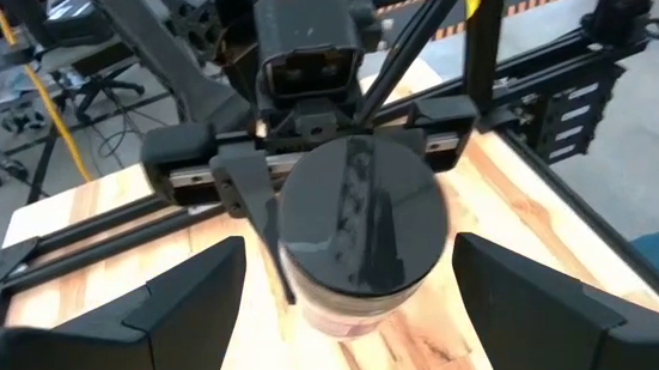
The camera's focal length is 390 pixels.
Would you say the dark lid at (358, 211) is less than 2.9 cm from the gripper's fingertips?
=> yes
